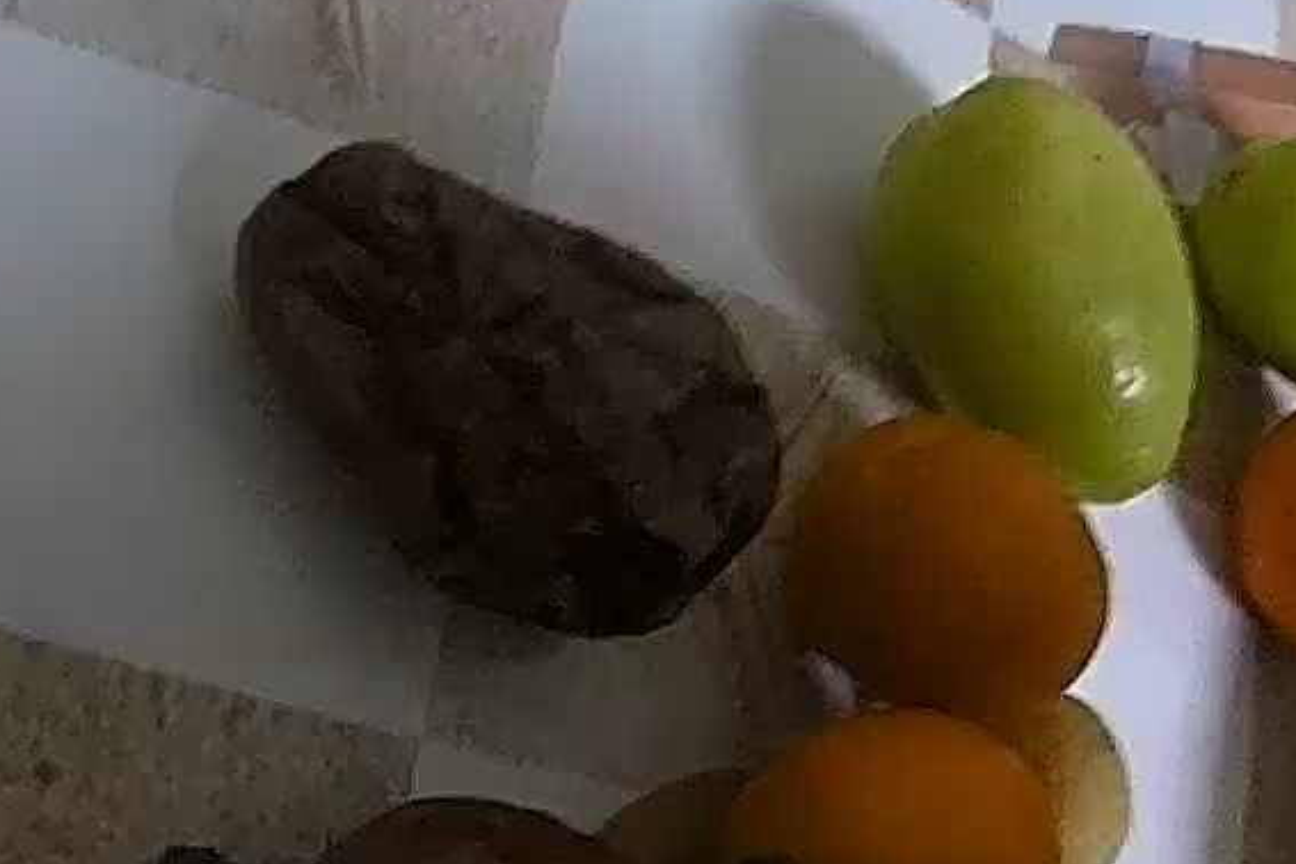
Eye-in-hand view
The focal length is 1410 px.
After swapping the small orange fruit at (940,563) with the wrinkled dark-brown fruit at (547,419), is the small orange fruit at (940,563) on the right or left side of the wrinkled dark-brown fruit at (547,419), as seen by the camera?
Left.
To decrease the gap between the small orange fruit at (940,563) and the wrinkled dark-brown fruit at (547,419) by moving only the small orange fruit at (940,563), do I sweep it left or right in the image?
Left.
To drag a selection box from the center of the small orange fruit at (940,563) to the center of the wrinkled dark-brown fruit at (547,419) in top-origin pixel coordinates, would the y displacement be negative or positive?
Negative.
